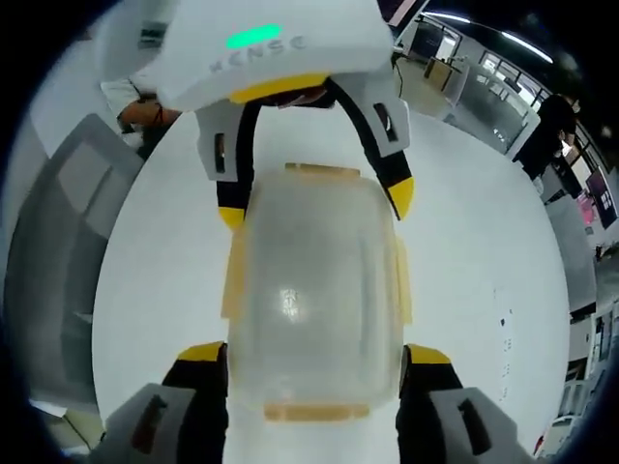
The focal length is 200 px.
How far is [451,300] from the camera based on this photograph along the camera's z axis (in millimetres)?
200

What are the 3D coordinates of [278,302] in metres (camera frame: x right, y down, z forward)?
(-0.027, 0.043, 0.156)

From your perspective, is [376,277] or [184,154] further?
[184,154]

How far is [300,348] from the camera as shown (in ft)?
0.466

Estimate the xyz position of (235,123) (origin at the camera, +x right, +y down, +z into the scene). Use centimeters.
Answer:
(-4.3, -7.0, 9.3)

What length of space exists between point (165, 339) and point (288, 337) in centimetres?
13.7

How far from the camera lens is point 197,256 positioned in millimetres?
196

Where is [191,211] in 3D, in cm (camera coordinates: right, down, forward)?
(-14.7, -4.5, 21.7)

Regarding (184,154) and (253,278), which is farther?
(184,154)

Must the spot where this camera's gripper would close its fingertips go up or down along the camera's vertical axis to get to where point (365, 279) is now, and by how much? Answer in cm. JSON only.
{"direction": "up", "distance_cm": 2.8}

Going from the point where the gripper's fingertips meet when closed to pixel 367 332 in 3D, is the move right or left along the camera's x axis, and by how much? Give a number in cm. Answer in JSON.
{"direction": "right", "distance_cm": 3.3}

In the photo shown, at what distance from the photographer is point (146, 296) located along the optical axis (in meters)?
0.170

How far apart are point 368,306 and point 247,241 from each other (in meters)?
0.115

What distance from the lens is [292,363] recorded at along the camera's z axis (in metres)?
0.137

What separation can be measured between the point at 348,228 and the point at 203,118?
0.146 meters

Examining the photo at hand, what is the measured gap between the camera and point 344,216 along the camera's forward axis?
0.610 ft

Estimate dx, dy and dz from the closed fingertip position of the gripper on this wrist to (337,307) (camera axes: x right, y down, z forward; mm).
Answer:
(9, -7, 28)

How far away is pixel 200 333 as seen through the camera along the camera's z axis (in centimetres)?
16.5

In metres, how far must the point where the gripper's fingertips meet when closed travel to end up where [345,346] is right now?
0.031

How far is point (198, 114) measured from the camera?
0.085m

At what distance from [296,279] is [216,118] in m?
0.131

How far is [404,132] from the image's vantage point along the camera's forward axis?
0.326 ft

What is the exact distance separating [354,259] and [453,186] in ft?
0.873

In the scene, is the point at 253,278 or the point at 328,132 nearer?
the point at 253,278

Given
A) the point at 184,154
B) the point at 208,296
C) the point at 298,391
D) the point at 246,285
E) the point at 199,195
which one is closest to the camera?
the point at 298,391

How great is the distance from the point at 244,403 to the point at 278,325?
74 millimetres

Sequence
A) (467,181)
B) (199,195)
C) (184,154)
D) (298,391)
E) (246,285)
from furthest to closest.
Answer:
1. (467,181)
2. (184,154)
3. (199,195)
4. (246,285)
5. (298,391)
